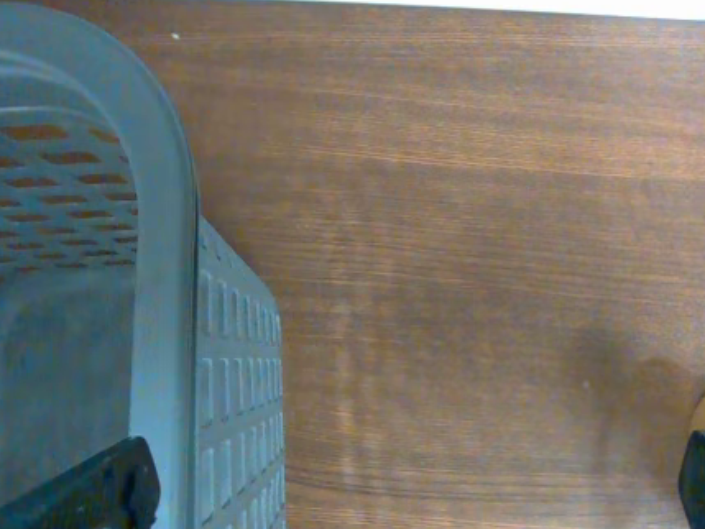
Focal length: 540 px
Q1. Give the straight-line distance between the grey plastic basket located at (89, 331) and the tool tip. I need it in centimeters. Return JSON.
A1. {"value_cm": 43}

